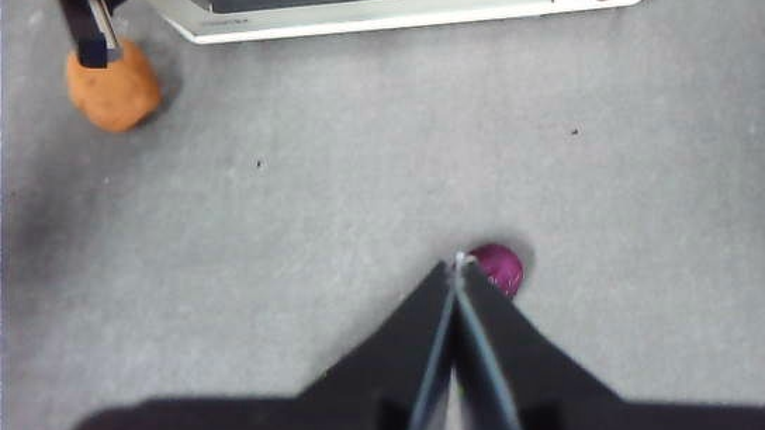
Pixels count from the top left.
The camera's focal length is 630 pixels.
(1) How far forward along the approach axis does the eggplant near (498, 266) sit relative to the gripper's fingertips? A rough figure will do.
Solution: approximately 23 centimetres
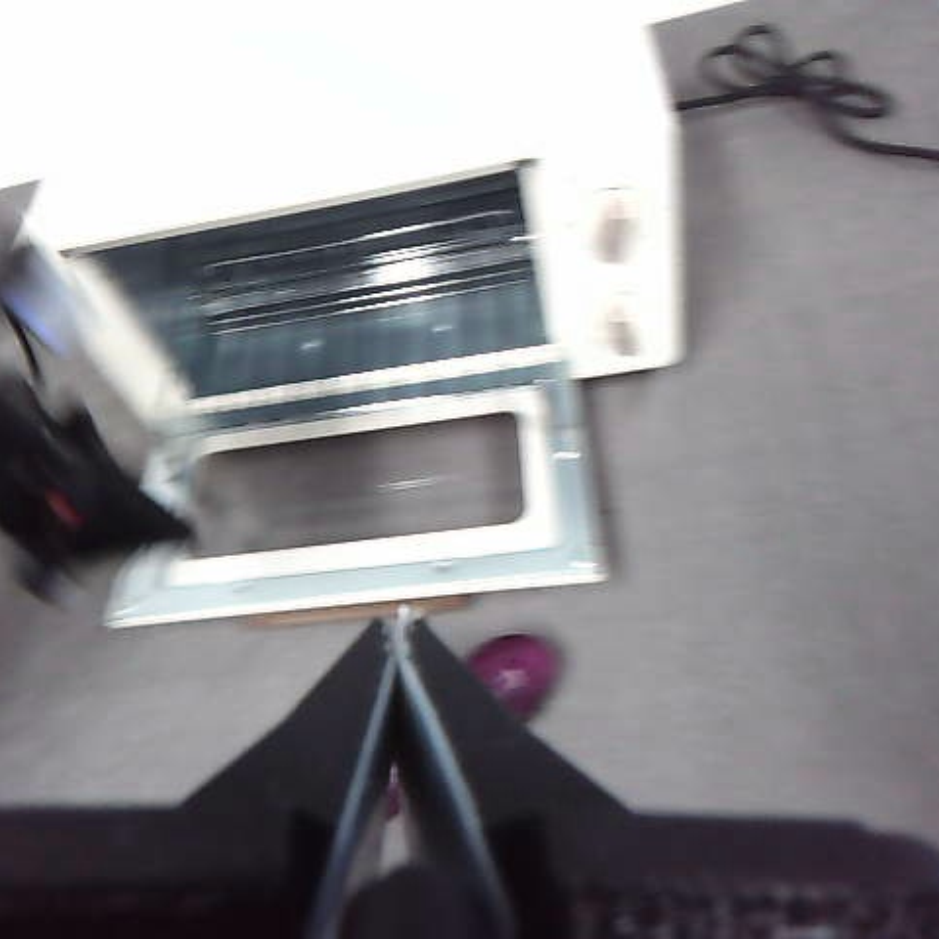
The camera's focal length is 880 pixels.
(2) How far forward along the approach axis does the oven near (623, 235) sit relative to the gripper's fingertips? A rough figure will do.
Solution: approximately 37 centimetres
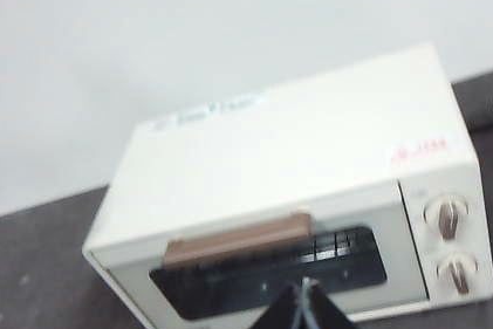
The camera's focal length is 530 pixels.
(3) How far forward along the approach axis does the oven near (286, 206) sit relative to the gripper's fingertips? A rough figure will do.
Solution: approximately 30 centimetres
